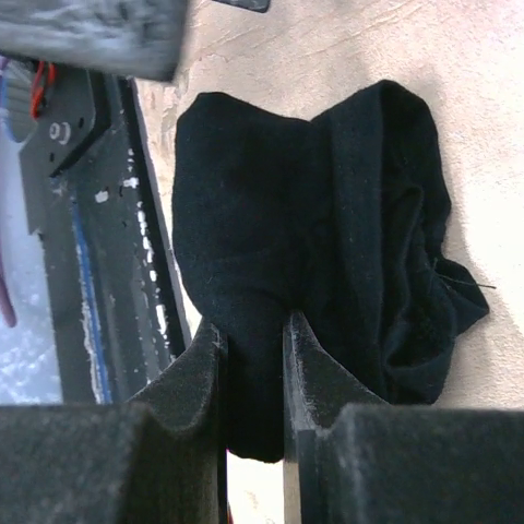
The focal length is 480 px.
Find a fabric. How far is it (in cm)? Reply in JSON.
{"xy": [311, 202], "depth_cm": 13.5}
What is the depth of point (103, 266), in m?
0.27
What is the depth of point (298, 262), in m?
0.13
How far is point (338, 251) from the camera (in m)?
0.13
